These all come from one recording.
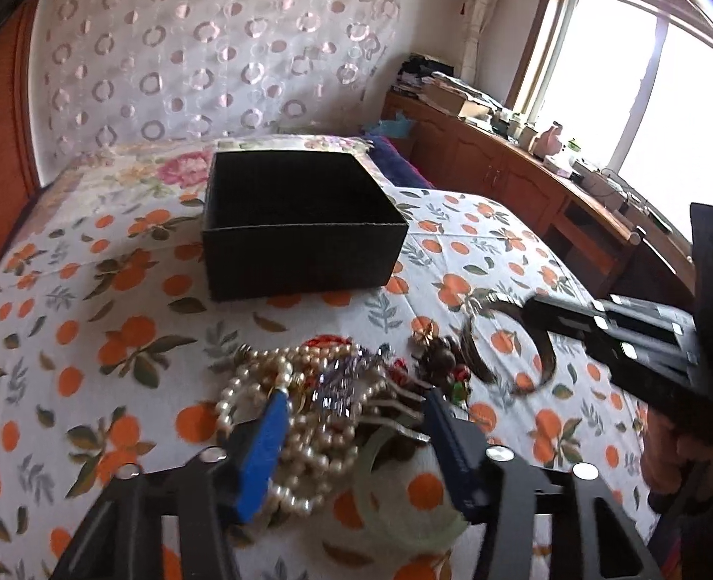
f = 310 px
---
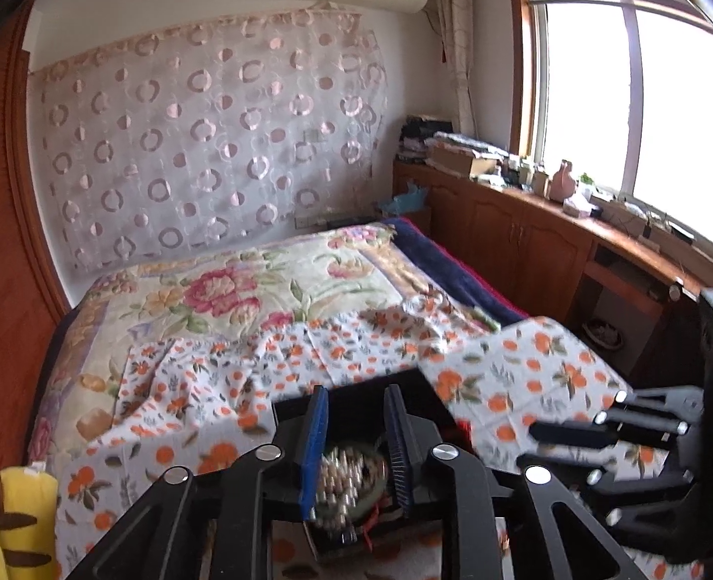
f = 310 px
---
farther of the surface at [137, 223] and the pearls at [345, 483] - the surface at [137, 223]
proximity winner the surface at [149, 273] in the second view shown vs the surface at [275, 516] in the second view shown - the surface at [275, 516] in the second view shown
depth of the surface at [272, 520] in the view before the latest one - 105 mm
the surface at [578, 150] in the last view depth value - 1295 mm
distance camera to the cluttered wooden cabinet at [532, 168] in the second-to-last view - 1152 mm
